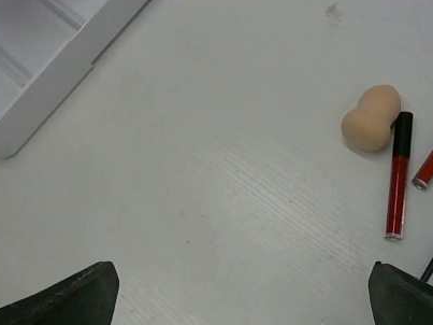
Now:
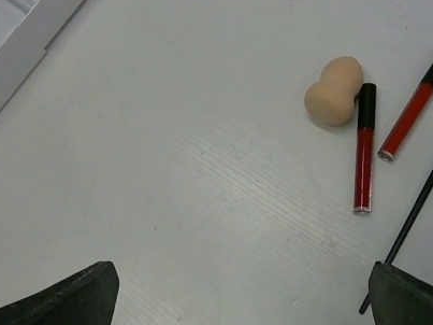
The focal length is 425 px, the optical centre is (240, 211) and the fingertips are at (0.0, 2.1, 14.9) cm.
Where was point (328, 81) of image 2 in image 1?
[365, 108]
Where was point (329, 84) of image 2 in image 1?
[366, 111]
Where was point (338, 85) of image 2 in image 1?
[376, 112]
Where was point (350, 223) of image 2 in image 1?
[381, 248]
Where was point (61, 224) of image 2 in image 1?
[96, 232]
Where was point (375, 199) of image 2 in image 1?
[407, 226]
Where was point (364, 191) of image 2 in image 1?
[396, 218]
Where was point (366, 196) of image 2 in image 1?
[399, 223]
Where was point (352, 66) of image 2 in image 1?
[390, 94]
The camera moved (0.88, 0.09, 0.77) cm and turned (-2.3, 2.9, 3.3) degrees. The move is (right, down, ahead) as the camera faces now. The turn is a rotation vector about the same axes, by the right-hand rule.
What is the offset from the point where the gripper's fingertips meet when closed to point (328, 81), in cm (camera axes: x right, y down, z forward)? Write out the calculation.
In image 1: (365, 108)
Lens distortion: small
Without the rotation = (365, 108) rotated by (2.3, -2.9, -3.3) degrees = (337, 85)
Shift in x = 337 - 328 = 9 px, too small to triangulate
Depth by eye ≈ 31.8 cm
Right of the camera = (x - centre x) * depth / focal length = (328 - 240) * 31.8 / 425 = 6.6 cm
Down from the camera = (y - centre y) * depth / focal length = (81 - 211) * 31.8 / 425 = -9.7 cm
From the fingertips = (right, down, depth) - fingertips = (6.6, -9.7, 31.8) - (0.0, 2.1, 14.9) = (6.6, -11.8, 16.9) cm
Is that point where the fingertips would close? no
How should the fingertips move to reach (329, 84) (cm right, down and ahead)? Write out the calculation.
In image 1: (366, 111)
Lens distortion: small
Without the rotation = (366, 111) rotated by (2.3, -2.9, -3.3) degrees = (338, 88)
Shift in x = 338 - 329 = 9 px, too small to triangulate
Depth by eye ≈ 31.6 cm
Right of the camera = (x - centre x) * depth / focal length = (329 - 240) * 31.6 / 425 = 6.6 cm
Down from the camera = (y - centre y) * depth / focal length = (84 - 211) * 31.6 / 425 = -9.4 cm
From the fingertips = (right, down, depth) - fingertips = (6.6, -9.4, 31.6) - (0.0, 2.1, 14.9) = (6.6, -11.5, 16.7) cm
Is that point where the fingertips would close? no
